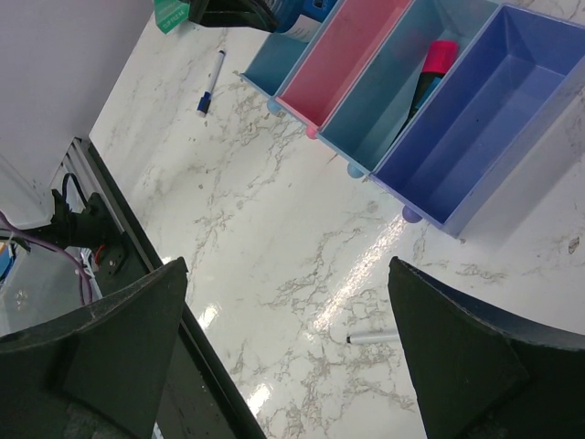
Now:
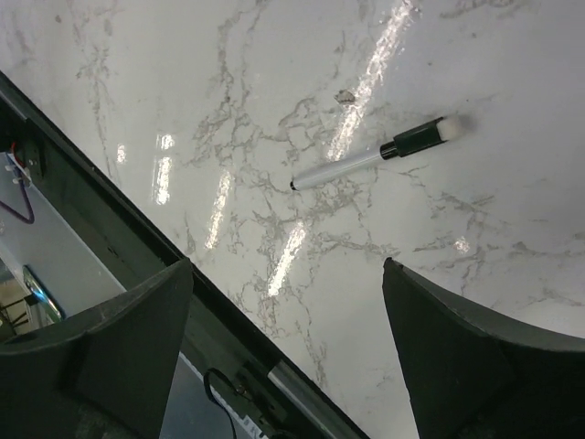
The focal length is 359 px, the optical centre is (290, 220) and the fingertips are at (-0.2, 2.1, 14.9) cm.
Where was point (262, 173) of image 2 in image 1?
[325, 326]
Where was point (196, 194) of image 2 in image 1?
[262, 328]
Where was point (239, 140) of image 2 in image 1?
[314, 300]
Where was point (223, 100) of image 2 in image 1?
[311, 272]
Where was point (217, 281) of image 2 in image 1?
[251, 402]
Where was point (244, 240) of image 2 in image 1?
[292, 371]
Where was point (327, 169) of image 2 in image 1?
[374, 335]
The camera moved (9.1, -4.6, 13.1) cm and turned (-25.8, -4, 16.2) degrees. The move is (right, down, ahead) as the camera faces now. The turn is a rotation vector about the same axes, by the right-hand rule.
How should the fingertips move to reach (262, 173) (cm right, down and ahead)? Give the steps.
Same point in image 1: (325, 326)
Lens distortion: small
Without the rotation = (325, 326) rotated by (25.8, 4, -16.2) degrees = (355, 146)
Parallax in x = 355 - 262 = 93 px
Pixels from centre = 355 - 290 = 65 px
Depth = (focal length * move right - pixels from centre * move ahead) / parallax = (359 * 9.1 - 65 * 13.1) / 93 = (3266.9 - 851.5) / 93 = 2415.4 / 93 = 26.0 cm
Right of the camera = (x - centre x) * depth / focal length = (262 - 290) * 26.0 / 359 = -2.0 cm
Down from the camera = (y - centre y) * depth / focal length = (173 - 220) * 26.0 / 359 = -3.4 cm
From the fingertips = (right, down, depth) - fingertips = (-2.0, -3.4, 26.0) - (-0.2, 2.1, 14.9) = (-1.8, -5.5, 11.1) cm
Between the fingers? no
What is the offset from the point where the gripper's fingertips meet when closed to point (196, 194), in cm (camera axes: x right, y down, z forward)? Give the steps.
Same point in image 1: (262, 328)
Lens distortion: small
Without the rotation = (262, 328) rotated by (25.8, 4, -16.2) degrees = (295, 165)
Parallax in x = 295 - 196 = 99 px
Pixels from centre = 295 - 290 = 5 px
Depth = (focal length * move right - pixels from centre * move ahead) / parallax = (359 * 9.1 - 5 * 13.1) / 99 = (3266.9 - 65.5) / 99 = 3201.4 / 99 = 32.3 cm
Right of the camera = (x - centre x) * depth / focal length = (196 - 290) * 32.3 / 359 = -8.5 cm
Down from the camera = (y - centre y) * depth / focal length = (194 - 220) * 32.3 / 359 = -2.3 cm
From the fingertips = (right, down, depth) - fingertips = (-8.5, -2.3, 32.3) - (-0.2, 2.1, 14.9) = (-8.3, -4.4, 17.4) cm
Between the fingers? no
